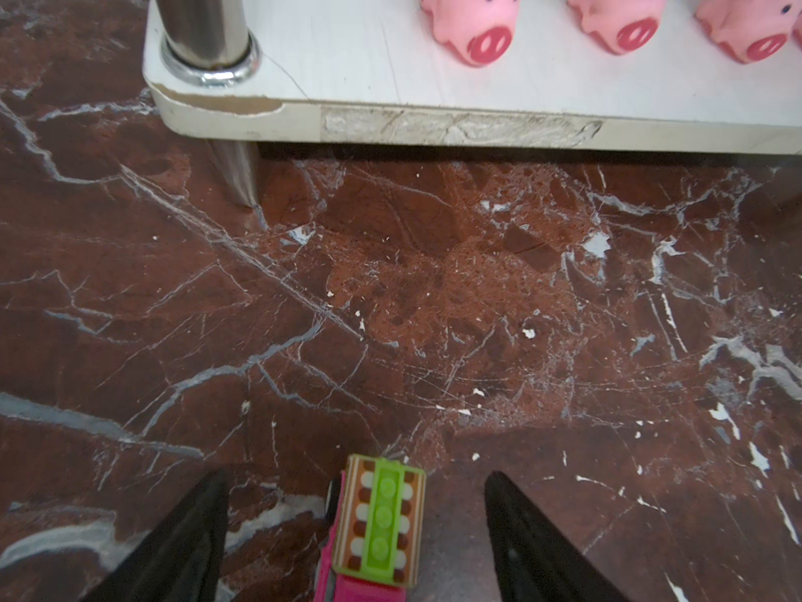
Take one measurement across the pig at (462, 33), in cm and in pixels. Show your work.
Real span: about 3.0 cm
Opposite edges: (433, 33), (514, 33)
Span in the image = 514 - 433 = 81 px
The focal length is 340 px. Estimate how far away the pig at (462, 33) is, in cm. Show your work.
Distance = focal length * real span / span in the image = 340 * 3.0 / 81 = 12.6 cm
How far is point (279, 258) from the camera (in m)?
0.162
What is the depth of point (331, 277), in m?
0.163
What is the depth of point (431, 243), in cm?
18.1
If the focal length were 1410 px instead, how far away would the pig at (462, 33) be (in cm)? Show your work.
Distance = focal length * real span / span in the image = 1410 * 3.0 / 81 = 52.2 cm
